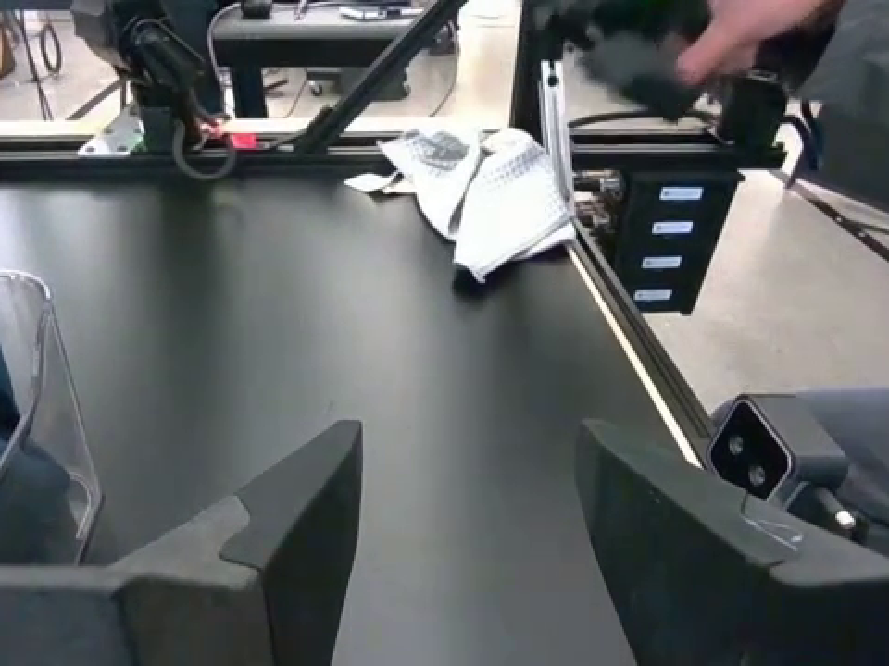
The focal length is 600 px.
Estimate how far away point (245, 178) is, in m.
0.577
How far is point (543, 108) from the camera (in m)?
0.567
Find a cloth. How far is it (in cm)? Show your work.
Position in the image: (491, 200)
Endpoints: (424, 216), (549, 159)
Size in the image = sqrt((549 - 424)**2 + (216 - 159)**2) = 137 px
True size ~ 12.1 cm
Distance = focal length * true size / size in the image = 600 * 12.1 / 137 = 53.0 cm
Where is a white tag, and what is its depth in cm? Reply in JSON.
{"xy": [673, 193], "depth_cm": 64.5}
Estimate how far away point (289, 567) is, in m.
0.065
